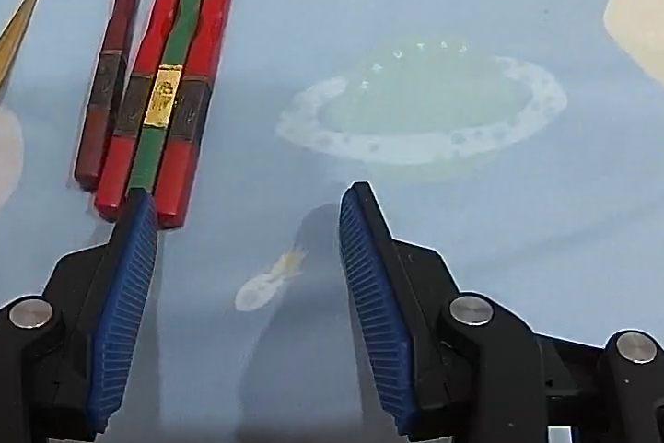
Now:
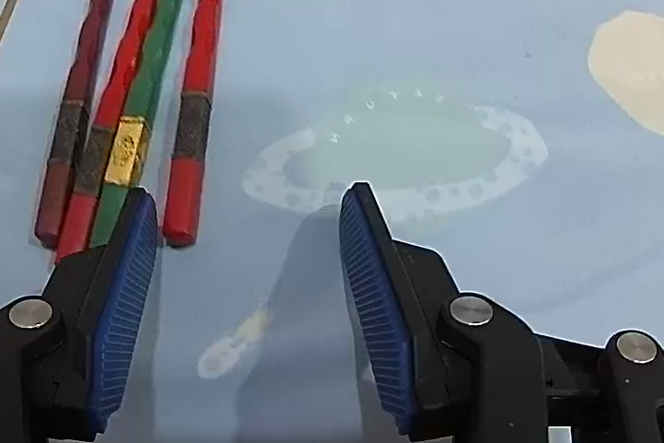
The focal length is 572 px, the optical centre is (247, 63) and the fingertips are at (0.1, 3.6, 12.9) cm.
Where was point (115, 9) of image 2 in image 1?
out of view
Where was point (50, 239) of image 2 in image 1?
[89, 181]
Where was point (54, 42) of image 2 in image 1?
out of view
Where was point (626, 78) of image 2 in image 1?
[641, 36]
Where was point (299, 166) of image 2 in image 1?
[331, 111]
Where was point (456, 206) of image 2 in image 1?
[480, 149]
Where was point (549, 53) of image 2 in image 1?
[566, 12]
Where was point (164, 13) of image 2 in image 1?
out of view
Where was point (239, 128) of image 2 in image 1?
[273, 75]
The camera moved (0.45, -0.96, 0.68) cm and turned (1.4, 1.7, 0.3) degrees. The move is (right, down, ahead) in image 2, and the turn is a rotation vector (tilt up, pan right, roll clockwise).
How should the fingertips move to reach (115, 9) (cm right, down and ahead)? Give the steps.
Same point in image 1: out of view, so can't triangulate
Estimated depth ≈ 17.8 cm
Right of the camera = (x - centre x) × depth / focal length = (115 - 247) × 17.8 / 572 = -4.1 cm
Down from the camera = (y - centre y) × depth / focal length = (9 - 63) × 17.8 / 572 = -1.7 cm
Offset = (right, down, depth) - fingertips = (-4.1, -1.7, 17.8) - (0.1, 3.6, 12.9) = (-4.2, -5.3, 4.9) cm
Would closing now pinch that exact spot? no
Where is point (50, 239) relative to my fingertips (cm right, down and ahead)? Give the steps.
Same point in image 1: (89, 181)
Lens distortion: too large to triangulate
Estimated depth ≈ 12.9 cm
Right of the camera ≈ -4.8 cm
Down from the camera ≈ 4.3 cm
Offset = (right, down, depth) - fingertips = (-4.8, 4.3, 12.9) - (0.1, 3.6, 12.9) = (-4.9, 0.7, 0.0) cm
Would closing now pinch that exact spot? maybe
